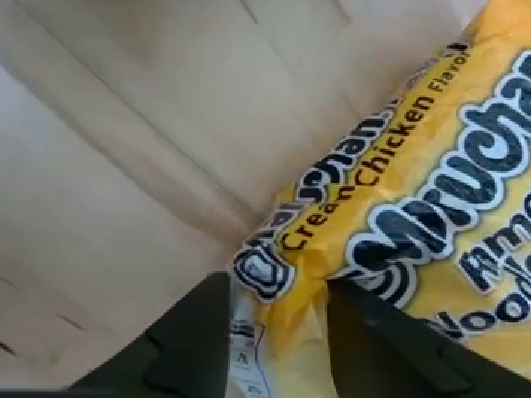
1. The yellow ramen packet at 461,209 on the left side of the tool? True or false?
False.
